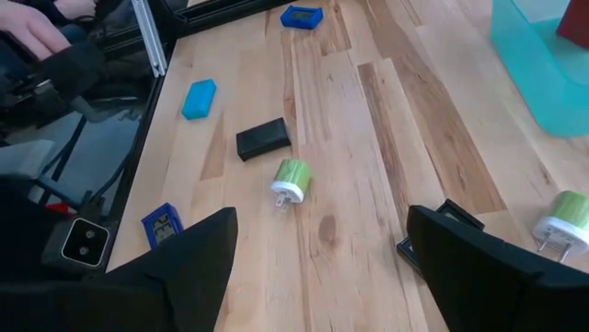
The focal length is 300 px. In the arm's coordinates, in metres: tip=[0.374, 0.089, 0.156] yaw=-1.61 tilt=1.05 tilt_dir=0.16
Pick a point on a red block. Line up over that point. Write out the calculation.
Red block: at (573, 28)
Spot straight below the gripper: (380, 311)
Gap right in the image: about 0.247 m
Gap up in the image: about 0.261 m
Image right, in the arm's axes = (cos(yaw), sin(yaw)) = (cos(-1.61), sin(-1.61)) = (-0.039, -0.999)
Image up, in the arm's axes = (-sin(yaw), cos(yaw)) = (0.999, -0.039)
Move = gap right * image right + gap up * image up = 0.247 * (-0.039, -0.999) + 0.261 * (0.999, -0.039) = (0.251, -0.257) m
New position = tip + move = (0.374, 0.089) + (0.251, -0.257) = (0.625, -0.168) m
Length of the move = sqrt(0.251^2 + (-0.257)^2) = 0.359 m
Already lined up (within 0.02 m)? 0.359 >= 0.02, so no
